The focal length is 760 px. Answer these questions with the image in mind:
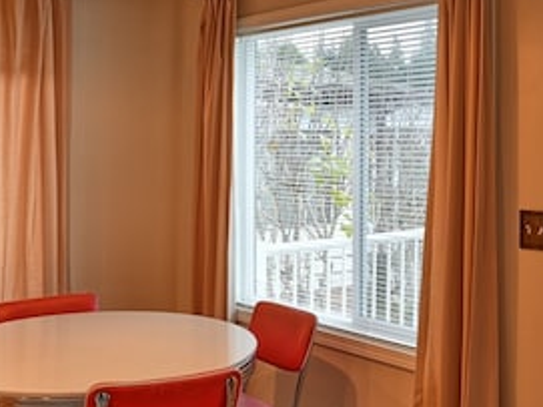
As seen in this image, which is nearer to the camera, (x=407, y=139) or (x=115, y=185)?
(x=407, y=139)

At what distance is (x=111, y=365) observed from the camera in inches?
99.4

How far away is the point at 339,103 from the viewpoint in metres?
3.28

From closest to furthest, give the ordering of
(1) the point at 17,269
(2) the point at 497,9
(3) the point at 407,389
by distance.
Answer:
(2) the point at 497,9
(3) the point at 407,389
(1) the point at 17,269

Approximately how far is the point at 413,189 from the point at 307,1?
38.7 inches

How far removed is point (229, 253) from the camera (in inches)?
145

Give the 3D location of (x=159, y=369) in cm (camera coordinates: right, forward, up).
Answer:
(-34, 248, -51)

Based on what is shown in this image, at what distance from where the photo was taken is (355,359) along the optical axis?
10.4ft

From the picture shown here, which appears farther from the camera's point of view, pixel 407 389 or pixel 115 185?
pixel 115 185

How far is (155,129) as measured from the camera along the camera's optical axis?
4.19 meters

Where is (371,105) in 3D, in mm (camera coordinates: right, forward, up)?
(422, 3129, 412)

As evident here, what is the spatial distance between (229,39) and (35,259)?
4.50ft

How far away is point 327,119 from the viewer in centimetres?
334

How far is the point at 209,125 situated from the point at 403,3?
124 cm

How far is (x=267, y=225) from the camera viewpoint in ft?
12.2

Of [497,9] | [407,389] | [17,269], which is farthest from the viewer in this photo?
[17,269]

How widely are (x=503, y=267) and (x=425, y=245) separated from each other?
298 mm

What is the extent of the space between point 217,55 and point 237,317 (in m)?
1.28

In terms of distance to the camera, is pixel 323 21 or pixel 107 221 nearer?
pixel 323 21

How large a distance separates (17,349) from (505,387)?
166 centimetres

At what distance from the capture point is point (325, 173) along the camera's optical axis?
11.1ft

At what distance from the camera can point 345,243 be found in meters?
3.30

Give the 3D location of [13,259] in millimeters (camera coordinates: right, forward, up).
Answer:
(-1173, 3648, -246)
